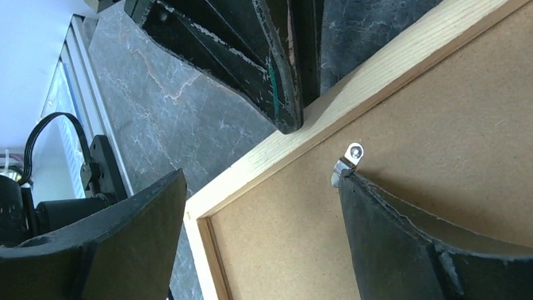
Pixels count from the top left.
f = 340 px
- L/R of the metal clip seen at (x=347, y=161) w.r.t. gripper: right
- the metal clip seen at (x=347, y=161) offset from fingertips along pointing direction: 0.3 in
